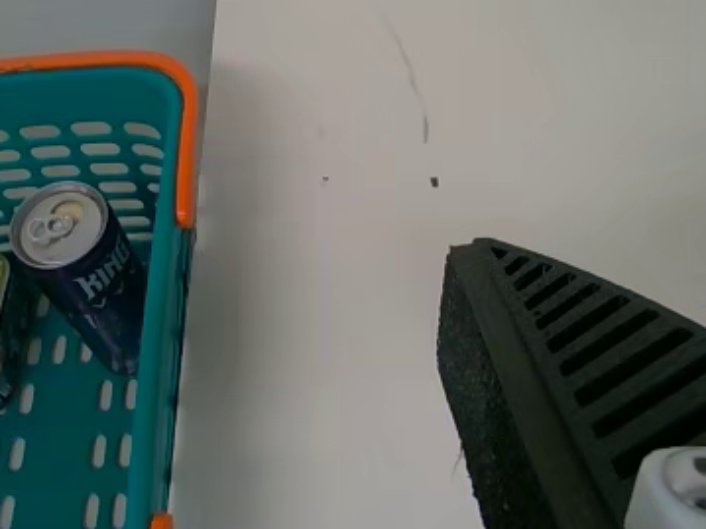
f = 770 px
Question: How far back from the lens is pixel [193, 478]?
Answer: 34.6 centimeters.

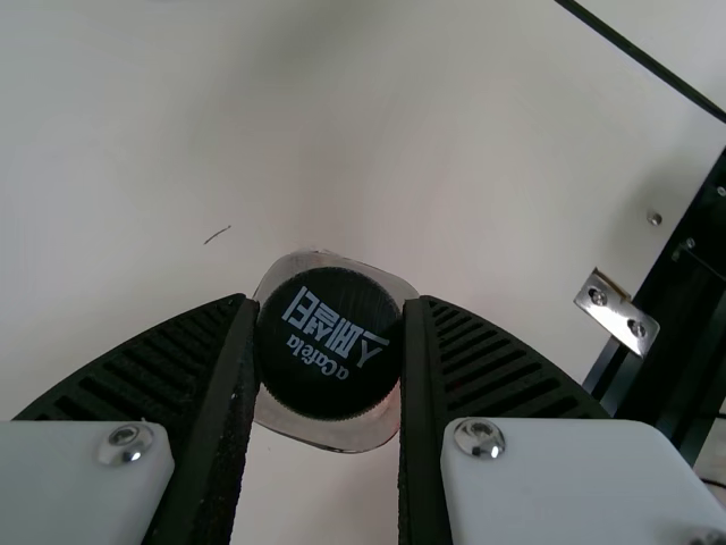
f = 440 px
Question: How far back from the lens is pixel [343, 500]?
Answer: 28.4 centimeters.

